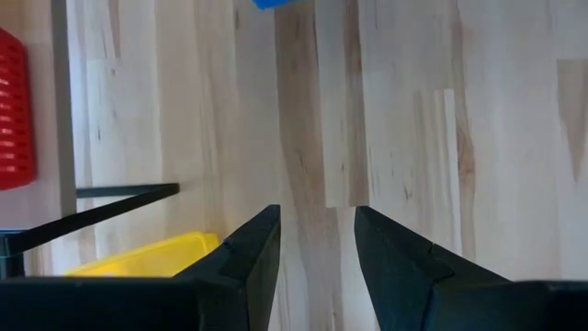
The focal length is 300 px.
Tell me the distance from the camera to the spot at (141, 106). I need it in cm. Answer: 33.6cm
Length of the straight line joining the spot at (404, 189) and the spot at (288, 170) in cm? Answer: 12.2cm
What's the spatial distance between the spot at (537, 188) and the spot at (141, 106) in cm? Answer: 42.6cm
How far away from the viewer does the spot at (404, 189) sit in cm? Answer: 30.4cm
